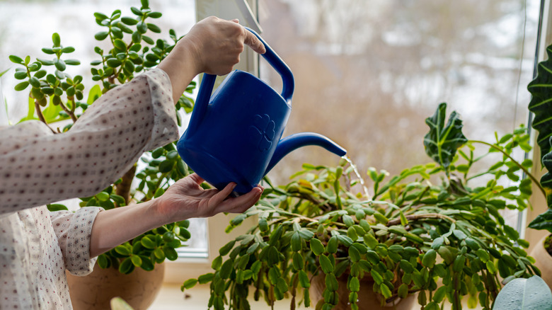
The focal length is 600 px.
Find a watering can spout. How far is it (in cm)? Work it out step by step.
Position in the image: (303, 142)
Opposite edges: (274, 151), (344, 148)
Size in the image = √((344 − 274)² + (151 − 148)²) = 70 px
Physical size ≈ 12.2 cm
Depth = focal length × physical size ÷ size in the image = 600 × 12.2 ÷ 70 = 104.6 cm
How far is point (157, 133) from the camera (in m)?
0.860
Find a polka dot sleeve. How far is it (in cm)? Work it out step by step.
Position in the image: (75, 238)
Opposite edges: (73, 212), (78, 275)
Size in the image = √((78 − 73)² + (275 − 212)²) = 63 px
Physical size ≈ 11.5 cm
Depth = focal length × physical size ÷ size in the image = 600 × 11.5 ÷ 63 = 109.5 cm
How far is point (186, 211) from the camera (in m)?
1.027
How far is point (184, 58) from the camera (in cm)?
89.5
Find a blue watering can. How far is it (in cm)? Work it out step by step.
Position in the image: (243, 129)
Opposite edges: (191, 167), (293, 88)
Size in the image = √((293 − 191)² + (167 − 88)²) = 129 px
Physical size ≈ 19.9 cm
Depth = focal length × physical size ÷ size in the image = 600 × 19.9 ÷ 129 = 92.6 cm
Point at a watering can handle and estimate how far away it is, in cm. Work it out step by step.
Position in the image: (211, 79)
Opposite edges: (192, 112), (286, 65)
Size in the image = √((286 − 192)² + (112 − 65)²) = 105 px
Physical size ≈ 16.3 cm
Depth = focal length × physical size ÷ size in the image = 600 × 16.3 ÷ 105 = 93.1 cm
